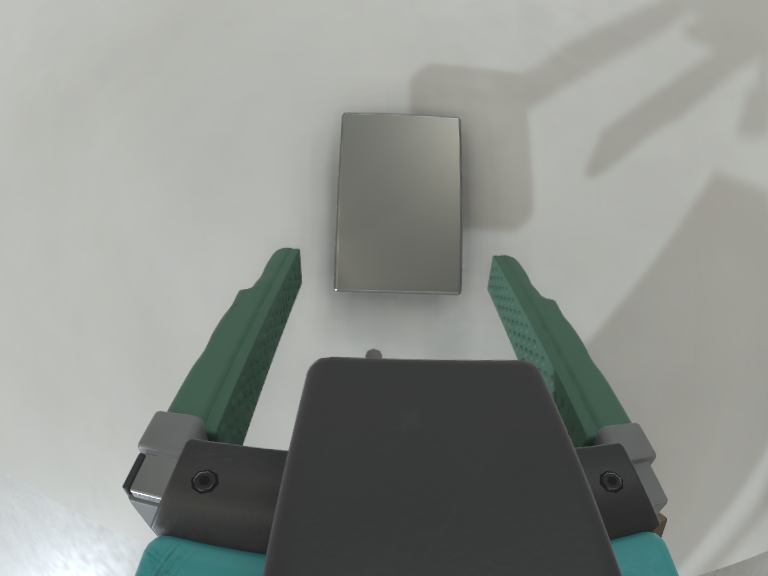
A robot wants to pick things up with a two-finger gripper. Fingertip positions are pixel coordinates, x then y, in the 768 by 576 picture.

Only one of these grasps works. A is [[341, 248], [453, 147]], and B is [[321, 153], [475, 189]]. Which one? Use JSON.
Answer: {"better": "B", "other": "too_narrow"}

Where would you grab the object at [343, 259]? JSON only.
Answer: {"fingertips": [[318, 205], [475, 209]]}

